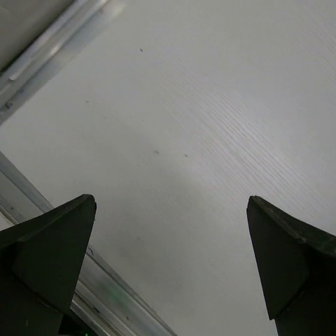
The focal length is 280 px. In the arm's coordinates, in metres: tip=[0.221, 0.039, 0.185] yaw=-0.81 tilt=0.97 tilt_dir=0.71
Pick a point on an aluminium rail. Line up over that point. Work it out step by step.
Aluminium rail: pixel (31, 203)
Going straight down, the gripper lands at: (167, 196)
Gap right in the picture: about -0.166 m
Gap up in the picture: about -0.008 m
Picture right, in the arm's axes = (cos(yaw), sin(yaw)) = (cos(-0.81), sin(-0.81)) = (0.689, -0.724)
Picture up, in the arm's axes = (-sin(yaw), cos(yaw)) = (0.724, 0.689)
Move = gap right * picture right + gap up * picture up = -0.166 * (0.689, -0.724) + (-0.008) * (0.724, 0.689) = (-0.120, 0.115) m
New position = tip + move = (0.221, 0.039) + (-0.120, 0.115) = (0.101, 0.154) m
Distance to move = sqrt((-0.120)^2 + 0.115^2) = 0.166 m
Lined up to begin with (within 0.02 m)? 0.166 >= 0.02, so no
